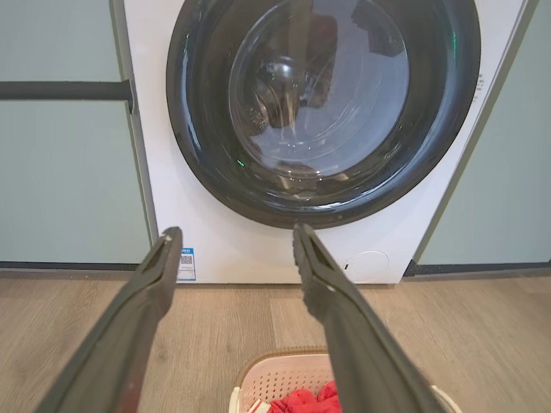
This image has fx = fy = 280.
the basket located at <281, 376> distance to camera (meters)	0.470
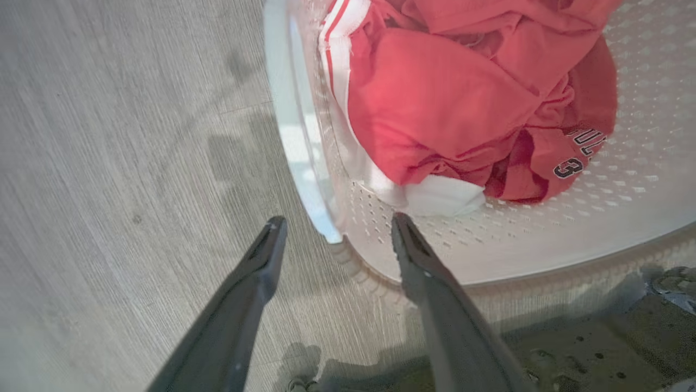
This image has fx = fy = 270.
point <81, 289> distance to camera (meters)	0.316
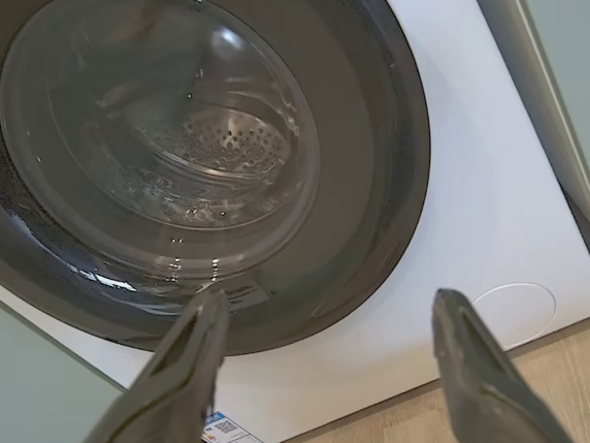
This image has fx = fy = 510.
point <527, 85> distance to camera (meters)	0.474
